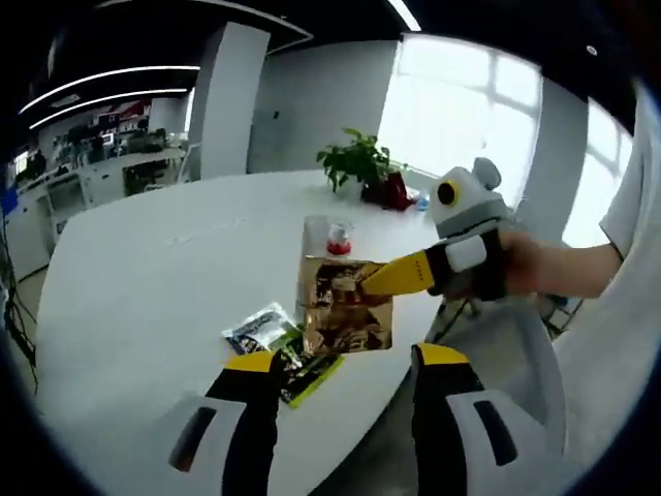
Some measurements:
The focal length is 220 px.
<question>Report the depth value at the surface at column 253, row 286. Measure in cm. Digits only.</question>
<answer>40.7</answer>
<question>the gold pouch located at column 344, row 307 or the surface at column 196, row 212 nearer to camera</question>
<answer>gold pouch located at column 344, row 307</answer>
<question>Depth estimate for the surface at column 366, row 64, please. Measure in cm. Digits only.</question>
<answer>200.5</answer>
